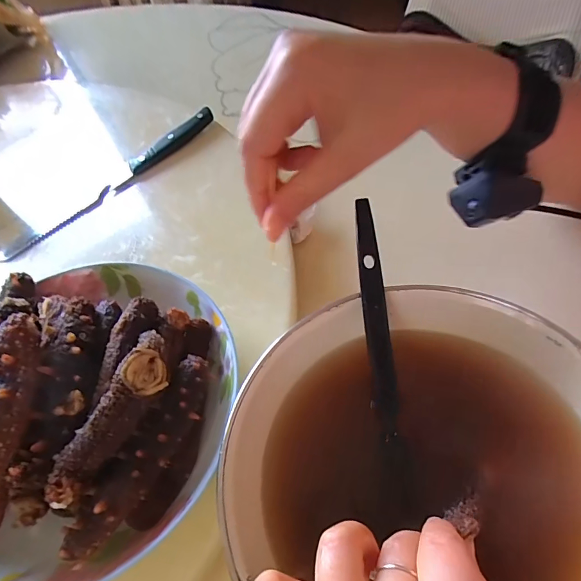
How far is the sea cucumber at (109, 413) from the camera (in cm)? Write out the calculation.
Edge pixels: (168, 340), (46, 503)
True span ≈ 10.1 cm
Span in the image = sqrt((168 - 46)^2 + (503 - 340)^2) = 204 px
Focal length ≈ 390 px
Distance = focal length * true span / span in the image = 390 * 10.1 / 204 = 19.3 cm
